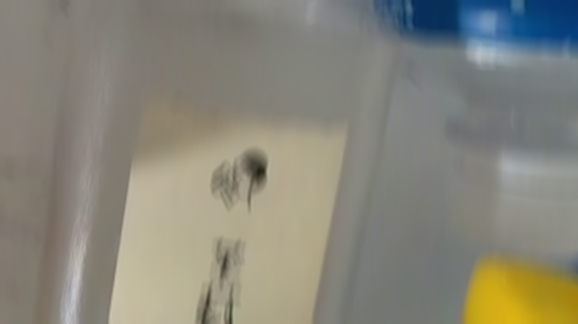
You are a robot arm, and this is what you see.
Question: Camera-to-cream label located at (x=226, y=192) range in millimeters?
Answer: ~105 mm

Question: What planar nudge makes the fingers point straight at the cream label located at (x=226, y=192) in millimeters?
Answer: right: 5 mm and up: 6 mm

